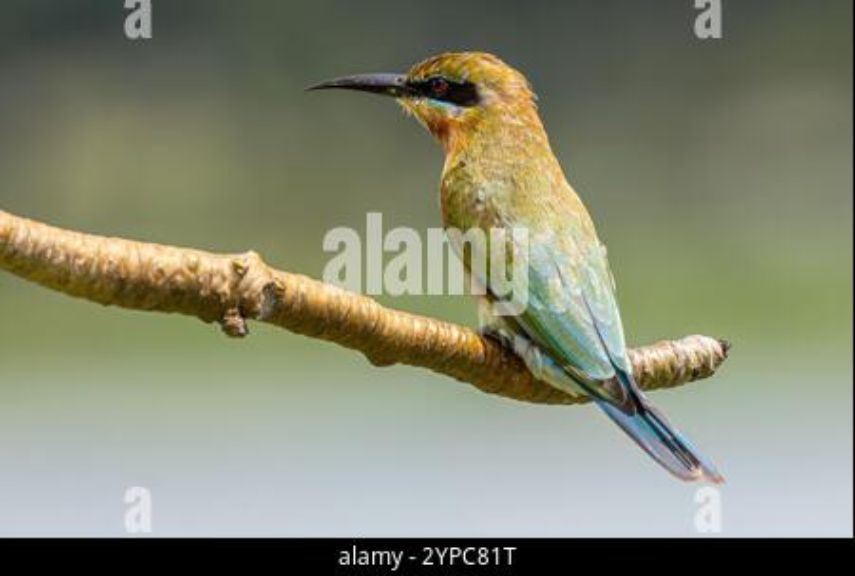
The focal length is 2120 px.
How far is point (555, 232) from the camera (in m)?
0.75
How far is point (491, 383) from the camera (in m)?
0.67
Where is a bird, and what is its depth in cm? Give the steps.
Location: (555, 230)
Edges: (430, 59), (681, 478)
Apparent size = √((681 - 430)² + (478 - 59)²) = 488 px
True size ≈ 17.5 cm
Depth = focal length × true size / apparent size = 2120 × 17.5 / 488 = 76.0 cm
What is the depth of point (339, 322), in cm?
59.4
